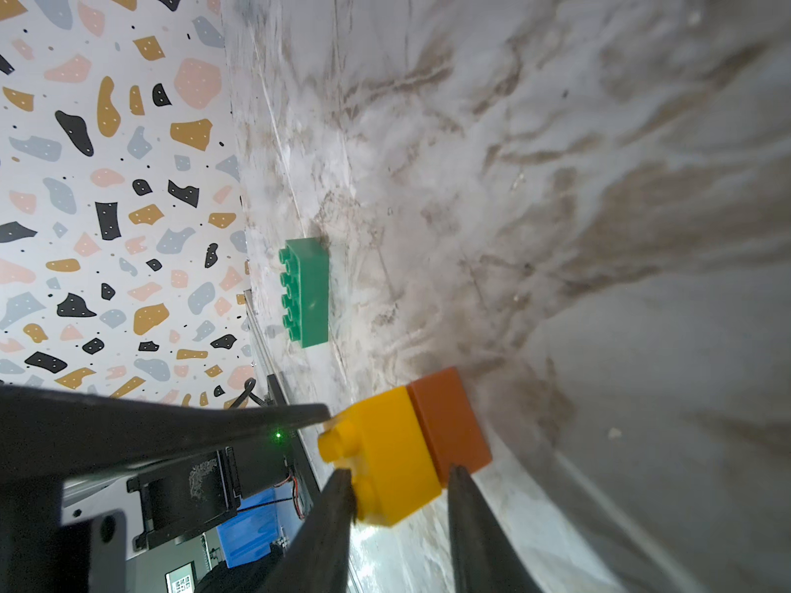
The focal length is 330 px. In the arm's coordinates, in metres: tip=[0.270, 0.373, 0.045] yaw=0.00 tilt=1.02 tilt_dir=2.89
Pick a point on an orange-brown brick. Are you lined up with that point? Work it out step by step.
Orange-brown brick: pixel (454, 437)
Going straight down, the gripper lands at: (404, 483)
Gap right in the picture ≈ -0.003 m
Gap up in the picture ≈ 0.005 m
Picture right, in the arm's axes = (cos(yaw), sin(yaw)) = (cos(0.00), sin(0.00)) = (1.000, 0.000)
Picture up, in the arm's axes = (-sin(yaw), cos(yaw)) = (0.000, 1.000)
Move = gap right × picture right + gap up × picture up = -0.003 × (1.000, 0.000) + 0.005 × (0.000, 1.000) = (-0.003, 0.005) m
New position = tip + move = (0.270, 0.373) + (-0.003, 0.005) = (0.267, 0.378) m
Distance to move = √((-0.003)² + 0.005²) = 0.006 m
Lined up (within 0.02 m)? 0.006 < 0.02, so yes
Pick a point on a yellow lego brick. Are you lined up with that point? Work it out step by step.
Yellow lego brick: pixel (371, 441)
Going straight down, the gripper lands at: (404, 483)
Gap right in the picture ≈ -0.008 m
Gap up in the picture ≈ 0.010 m
Picture right, in the arm's axes = (cos(yaw), sin(yaw)) = (cos(0.00), sin(0.00)) = (1.000, 0.000)
Picture up, in the arm's axes = (-sin(yaw), cos(yaw)) = (0.000, 1.000)
Move = gap right × picture right + gap up × picture up = -0.008 × (1.000, 0.000) + 0.010 × (0.000, 1.000) = (-0.008, 0.010) m
New position = tip + move = (0.270, 0.373) + (-0.008, 0.010) = (0.262, 0.383) m
Distance to move = √((-0.008)² + 0.010²) = 0.013 m
Lined up (within 0.02 m)? 0.013 < 0.02, so yes
